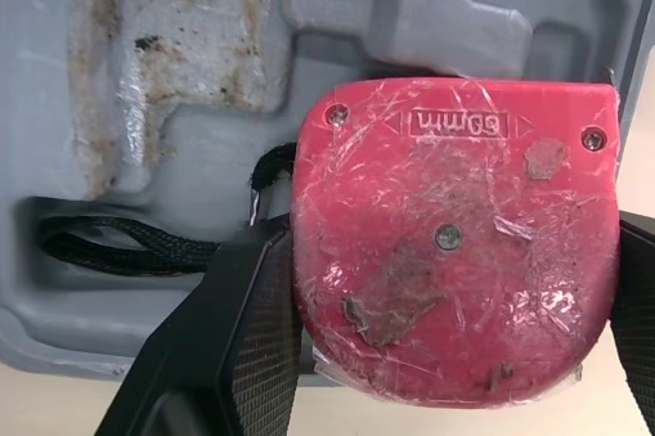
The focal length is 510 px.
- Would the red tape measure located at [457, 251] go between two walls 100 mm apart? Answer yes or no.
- yes
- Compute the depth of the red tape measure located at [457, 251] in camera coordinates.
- Roughly 3.3 in from the viewpoint.
